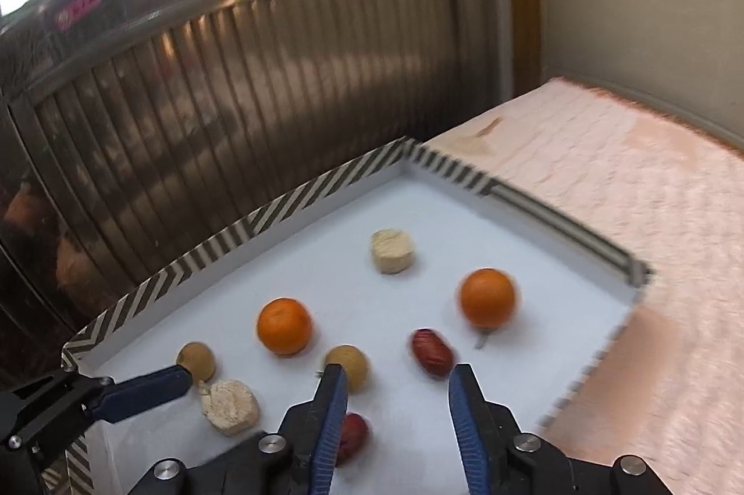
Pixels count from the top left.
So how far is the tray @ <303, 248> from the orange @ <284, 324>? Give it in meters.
A straight line from the tray @ <303, 248> to the orange @ <284, 324> would be 0.091 m long.

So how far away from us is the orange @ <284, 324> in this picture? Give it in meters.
From where the picture was taken, the orange @ <284, 324> is about 0.183 m away.

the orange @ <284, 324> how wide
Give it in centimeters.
The orange @ <284, 324> is approximately 3.1 cm in width.

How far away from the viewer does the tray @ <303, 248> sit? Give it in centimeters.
In this image, the depth of the tray @ <303, 248> is roughly 26.0 cm.

